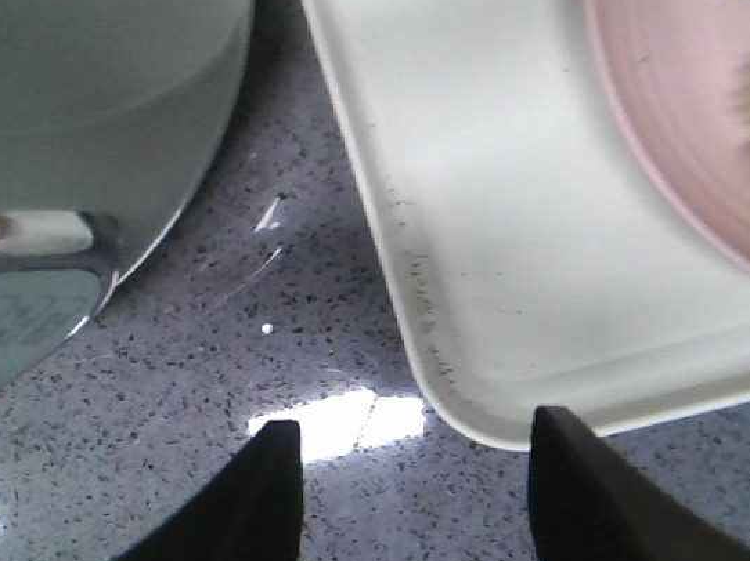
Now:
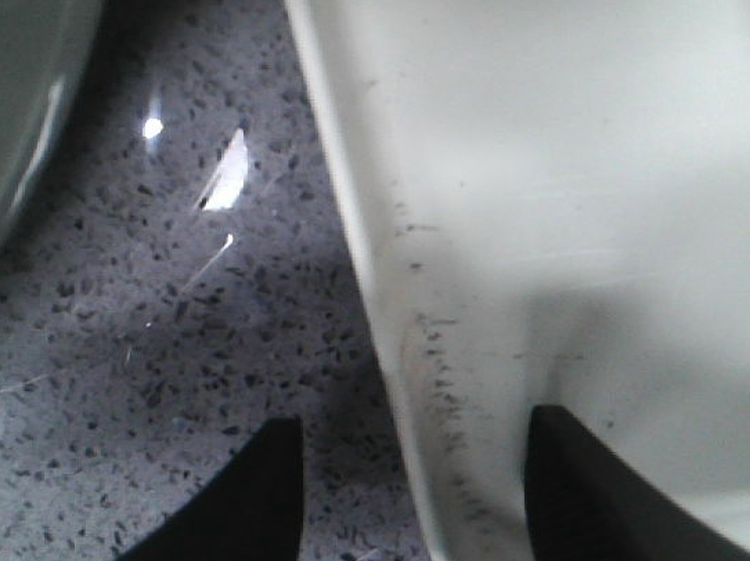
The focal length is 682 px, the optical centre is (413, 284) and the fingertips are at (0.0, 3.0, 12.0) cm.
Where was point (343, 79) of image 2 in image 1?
[357, 120]
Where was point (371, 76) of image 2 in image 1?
[372, 121]
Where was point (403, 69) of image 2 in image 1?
[390, 116]
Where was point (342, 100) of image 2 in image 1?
[357, 131]
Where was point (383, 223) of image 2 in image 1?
[384, 197]
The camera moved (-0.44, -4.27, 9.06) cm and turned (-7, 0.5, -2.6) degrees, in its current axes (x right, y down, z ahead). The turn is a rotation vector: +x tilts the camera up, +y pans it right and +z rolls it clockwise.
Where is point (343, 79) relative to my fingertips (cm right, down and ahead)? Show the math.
In image 1: (357, 120)
Lens distortion: small
With the camera's turn undone = (357, 120) rotated by (7, -0.5, 2.6) degrees = (358, 26)
Parallax in y = 26 - 79 = -53 px
Pixels from centre = 26 - 284 = -258 px
Depth = (focal length × move down - pixels from centre × move ahead) / parallax = (682 × (-4.27) - (-258) × 9.06) / (-53) = (-2912.14 - (-2337.48)) / (-53) = -574.66 / (-53) = 10.8 cm
Right of the camera = (x - centre x) × depth / focal length = (343 - 413) × 10.8 / 682 = -1.1 cm
Down from the camera = (y - centre y) × depth / focal length = (79 - 284) × 10.8 / 682 = -3.2 cm
From the fingertips = (right, down, depth) - fingertips = (-1.1, -3.2, 10.8) - (0.0, 3.0, 12.0) = (-1.1, -6.2, -1.2) cm
Between the fingers? no
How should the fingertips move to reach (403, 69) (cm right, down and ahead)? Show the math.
In image 1: (390, 116)
Lens distortion: small
With the camera's turn undone = (390, 116) rotated by (7, -0.5, 2.6) degrees = (393, 23)
Parallax in y = 23 - 69 = -46 px
Pixels from centre = 23 - 284 = -261 px
Depth = (focal length × move down - pixels from centre × move ahead) / parallax = (682 × (-4.27) - (-261) × 9.06) / (-46) = (-2912.14 - (-2364.66)) / (-46) = -547.48 / (-46) = 11.9 cm
Right of the camera = (x - centre x) × depth / focal length = (403 - 413) × 11.9 / 682 = -0.2 cm
Down from the camera = (y - centre y) × depth / focal length = (69 - 284) × 11.9 / 682 = -3.8 cm
From the fingertips = (right, down, depth) - fingertips = (-0.2, -3.8, 11.9) - (0.0, 3.0, 12.0) = (-0.2, -6.8, -0.1) cm
Between the fingers? no
